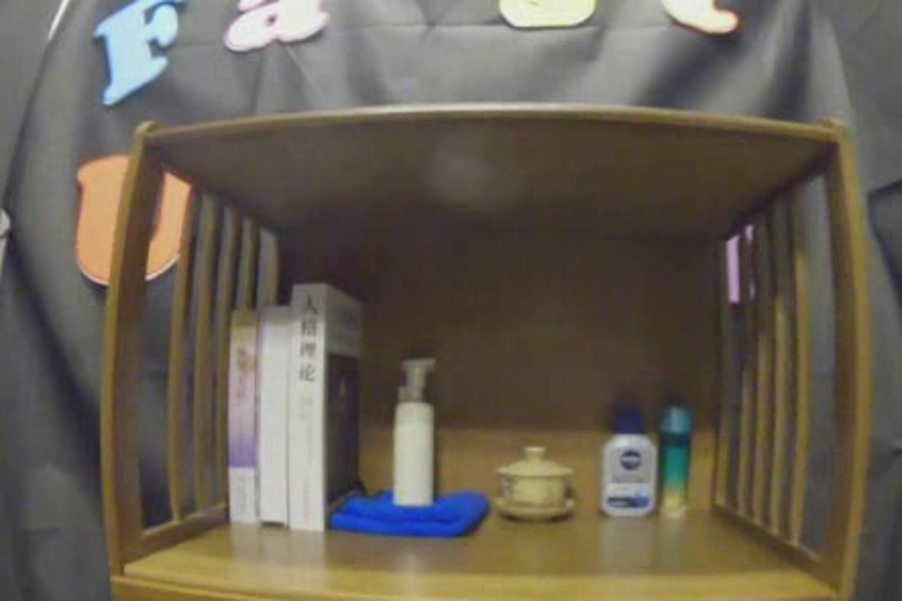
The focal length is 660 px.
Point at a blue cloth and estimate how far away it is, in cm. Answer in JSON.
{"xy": [451, 512], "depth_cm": 63.8}
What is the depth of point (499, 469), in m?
0.76
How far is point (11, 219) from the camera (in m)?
1.00
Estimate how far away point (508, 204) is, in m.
0.65
